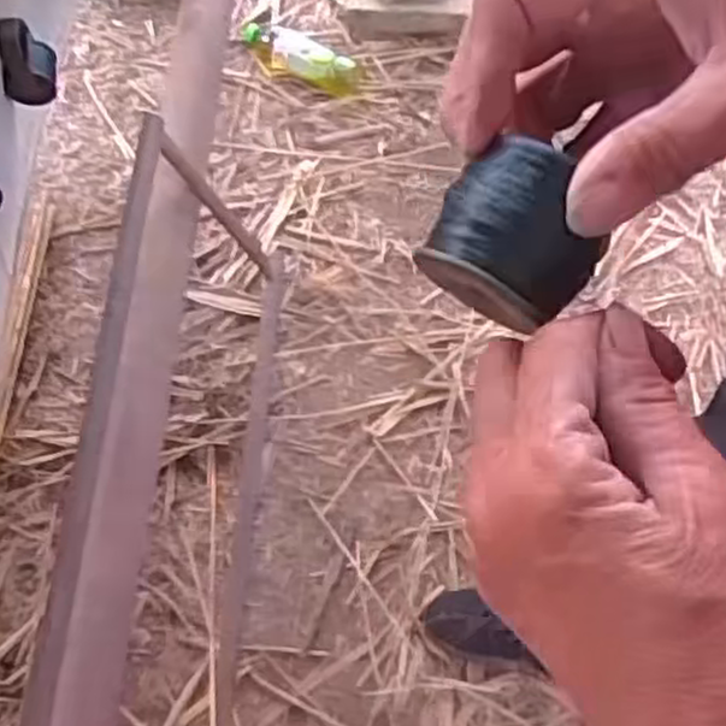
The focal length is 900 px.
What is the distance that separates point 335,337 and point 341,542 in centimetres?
30.7

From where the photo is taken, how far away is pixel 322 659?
1195mm

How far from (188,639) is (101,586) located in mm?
312

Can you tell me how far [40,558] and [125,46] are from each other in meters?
0.864

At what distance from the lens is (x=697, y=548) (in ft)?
0.696

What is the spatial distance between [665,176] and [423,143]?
4.122ft

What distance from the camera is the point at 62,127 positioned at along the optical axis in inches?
58.62

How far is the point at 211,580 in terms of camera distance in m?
1.238

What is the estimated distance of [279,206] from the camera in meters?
1.414

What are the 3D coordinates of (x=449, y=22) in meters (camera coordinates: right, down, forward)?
(0.147, -0.579, 1.525)

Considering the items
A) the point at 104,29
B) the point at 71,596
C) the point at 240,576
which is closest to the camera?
the point at 71,596

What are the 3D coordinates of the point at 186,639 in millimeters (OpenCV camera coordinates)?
(-242, 379, 1221)

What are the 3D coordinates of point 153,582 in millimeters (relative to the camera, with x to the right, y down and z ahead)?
(-291, 305, 1241)

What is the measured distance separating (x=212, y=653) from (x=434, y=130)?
874 millimetres

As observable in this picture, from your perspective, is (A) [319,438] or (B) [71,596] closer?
(B) [71,596]

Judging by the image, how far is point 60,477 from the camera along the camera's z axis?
4.231ft

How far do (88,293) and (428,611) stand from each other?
700 millimetres

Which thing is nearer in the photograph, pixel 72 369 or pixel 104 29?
pixel 72 369

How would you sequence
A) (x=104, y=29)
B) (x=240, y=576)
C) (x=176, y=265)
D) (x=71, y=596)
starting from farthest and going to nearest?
(x=104, y=29)
(x=240, y=576)
(x=176, y=265)
(x=71, y=596)

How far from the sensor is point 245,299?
135.9 centimetres

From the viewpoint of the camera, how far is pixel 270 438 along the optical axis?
4.260 ft

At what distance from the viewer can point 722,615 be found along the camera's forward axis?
20.6 cm
